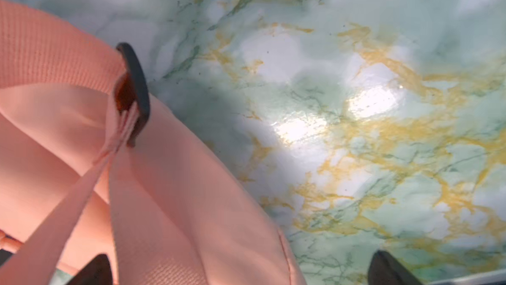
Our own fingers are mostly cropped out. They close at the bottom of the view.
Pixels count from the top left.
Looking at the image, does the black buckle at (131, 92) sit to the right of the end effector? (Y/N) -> N
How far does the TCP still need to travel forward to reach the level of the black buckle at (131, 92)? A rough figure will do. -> approximately 5 centimeters
